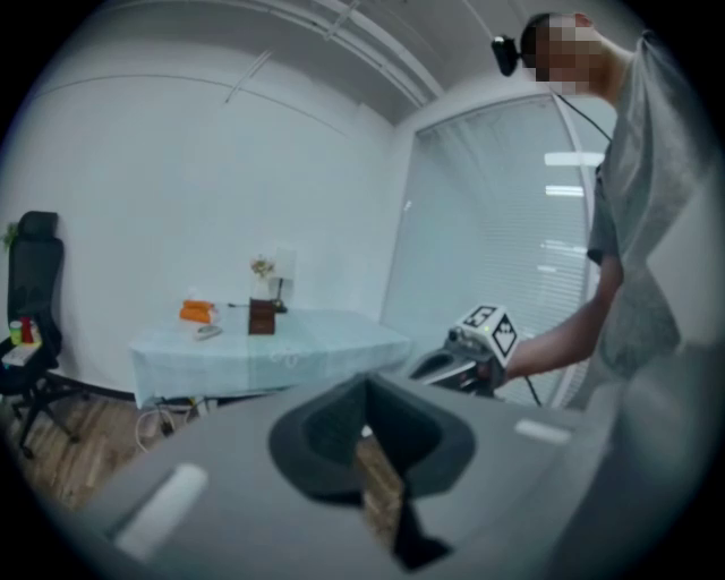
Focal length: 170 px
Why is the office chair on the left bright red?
It isn't red; it's black.
Which of these two is further from the camera: the spot at pixel 402,229, the spot at pixel 487,321? Reply in plain English.
It would be the spot at pixel 402,229.
am i right that the spot at pixel 266,253 is further from camera than the container at 262,317
yes
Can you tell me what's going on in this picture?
A fisheye view shows a gripper holding a brownish piece in a white-walled room, with a person in a grey shirt holding a marker-covered device on the right and a cloth-covered table and office chair in the background.
For this photo, is the point at 209,332 or the spot at pixel 485,186 closer to the camera? Reply in plain English.
Should be the point at 209,332.
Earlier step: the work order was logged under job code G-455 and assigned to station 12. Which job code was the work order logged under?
G-455
Is the spot at pixel 406,156 nearer to the camera than the spot at pixel 276,255, or the other way round? Reply in plain English.
the spot at pixel 276,255
